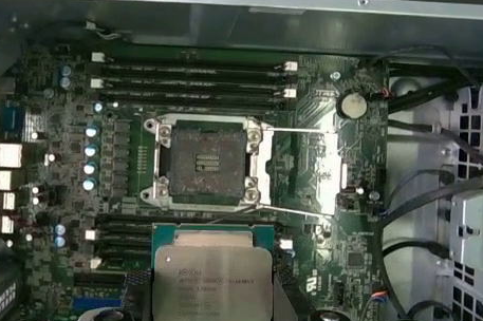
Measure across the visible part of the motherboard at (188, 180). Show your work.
Actual size ≈ 28.8 cm
Endpoints: (19, 185), (384, 176)
Size in the image = √((384 − 19)² + (185 − 176)²) = 365 px
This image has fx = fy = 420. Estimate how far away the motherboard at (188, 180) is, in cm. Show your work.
Depth = focal length × actual size ÷ size in the image = 420 × 28.8 ÷ 365 = 33.1 cm
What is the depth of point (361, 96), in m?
0.331
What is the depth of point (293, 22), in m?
0.240
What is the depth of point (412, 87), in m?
0.355
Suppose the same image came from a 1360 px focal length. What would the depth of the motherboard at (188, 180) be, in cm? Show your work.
Depth = focal length × actual size ÷ size in the image = 1360 × 28.8 ÷ 365 = 107.3 cm
